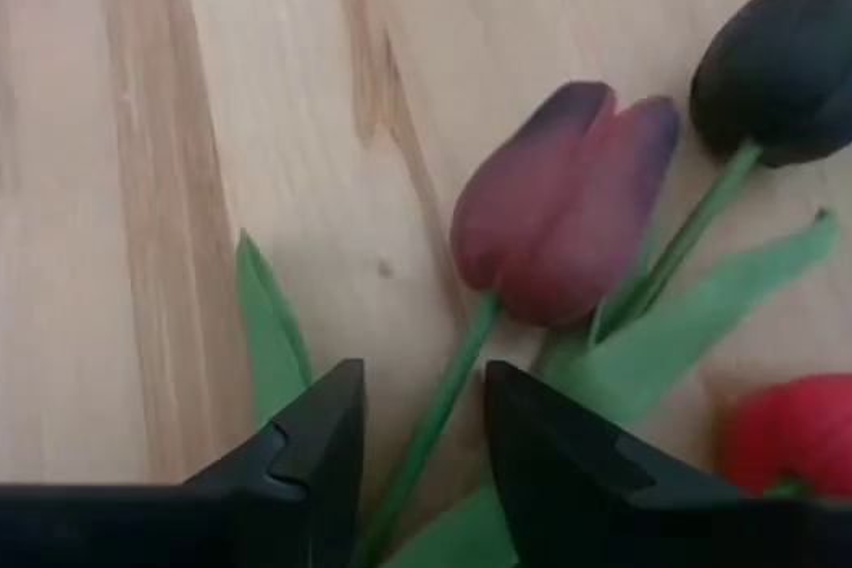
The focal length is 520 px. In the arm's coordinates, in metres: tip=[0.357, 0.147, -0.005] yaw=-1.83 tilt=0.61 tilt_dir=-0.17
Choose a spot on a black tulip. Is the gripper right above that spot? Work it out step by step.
Black tulip: pixel (794, 68)
Going straight down, the gripper lands at: (429, 376)
Gap right in the image ≈ 0.068 m
Gap up in the image ≈ 0.054 m
Image right, in the arm's axes = (cos(yaw), sin(yaw)) = (cos(-1.83), sin(-1.83)) = (-0.256, -0.967)
Image up, in the arm's axes = (-sin(yaw), cos(yaw)) = (0.967, -0.256)
Move = gap right × image right + gap up × image up = 0.068 × (-0.256, -0.967) + 0.054 × (0.967, -0.256) = (0.035, -0.080) m
Goal = tip + move = (0.357, 0.147) + (0.035, -0.080) = (0.392, 0.067) m
Distance to move = √(0.035² + (-0.080)²) = 0.087 m
Lined up (within 0.02 m)? 0.087 ≥ 0.02, so no
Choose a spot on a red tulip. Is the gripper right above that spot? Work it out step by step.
Red tulip: pixel (812, 439)
Going straight down, the gripper lands at: (429, 376)
Gap right in the image ≈ 0.064 m
Gap up in the image ≈ -0.012 m
Image right, in the arm's axes = (cos(yaw), sin(yaw)) = (cos(-1.83), sin(-1.83)) = (-0.256, -0.967)
Image up, in the arm's axes = (-sin(yaw), cos(yaw)) = (0.967, -0.256)
Move = gap right × image right + gap up × image up = 0.064 × (-0.256, -0.967) + (-0.012) × (0.967, -0.256) = (-0.028, -0.059) m
Goal = tip + move = (0.357, 0.147) + (-0.028, -0.059) = (0.329, 0.088) m
Distance to move = √((-0.028)² + (-0.059)²) = 0.065 m
Lined up (within 0.02 m)? 0.065 ≥ 0.02, so no
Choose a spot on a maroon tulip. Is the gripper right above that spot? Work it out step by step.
Maroon tulip: pixel (560, 199)
Going straight down, the gripper lands at: (429, 376)
Gap right in the image ≈ 0.021 m
Gap up in the image ≈ 0.025 m
Image right, in the arm's axes = (cos(yaw), sin(yaw)) = (cos(-1.83), sin(-1.83)) = (-0.256, -0.967)
Image up, in the arm's axes = (-sin(yaw), cos(yaw)) = (0.967, -0.256)
Move = gap right × image right + gap up × image up = 0.021 × (-0.256, -0.967) + 0.025 × (0.967, -0.256) = (0.019, -0.027) m
Goal = tip + move = (0.357, 0.147) + (0.019, -0.027) = (0.376, 0.120) m
Distance to move = √(0.019² + (-0.027)²) = 0.033 m
Lined up (within 0.02 m)? 0.033 ≥ 0.02, so no
